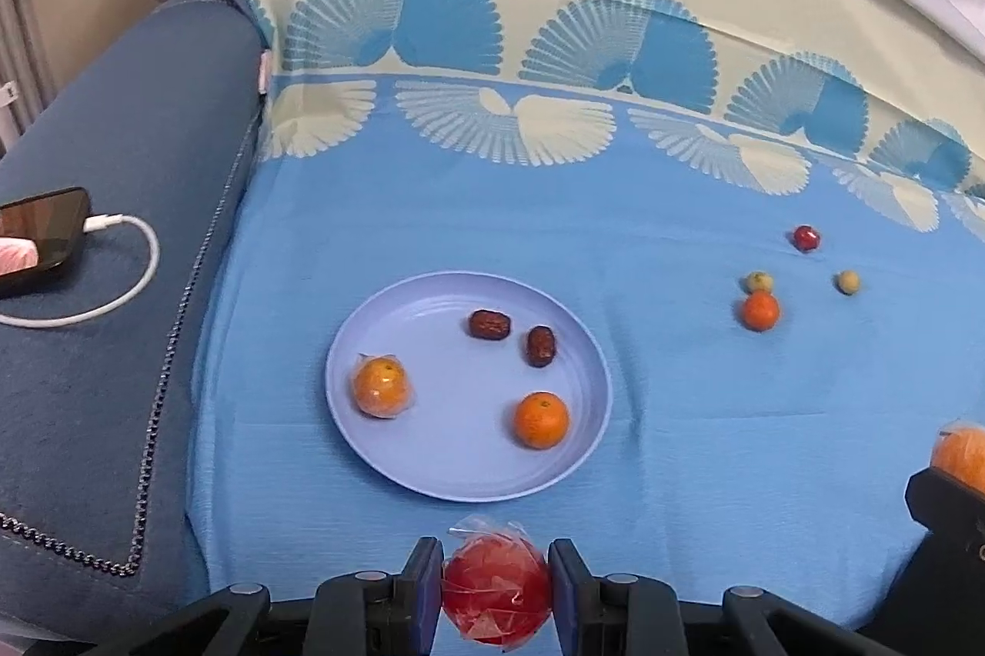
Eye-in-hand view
Between the red fruit at pixel (496, 584) and the orange at pixel (543, 417), the tinier object in reality is the red fruit.
Pushing the red fruit at pixel (496, 584) to the orange at pixel (543, 417) moves it, in depth from the camera, farther
Given the location of the red fruit at pixel (496, 584), the move that brings the lilac plate at pixel (449, 445) there in camera terms is 3.4 centimetres right, 1.8 centimetres down and 25.8 centimetres back.
Vertical direction in the photo, the red fruit at pixel (496, 584) to the orange at pixel (543, 417): up.
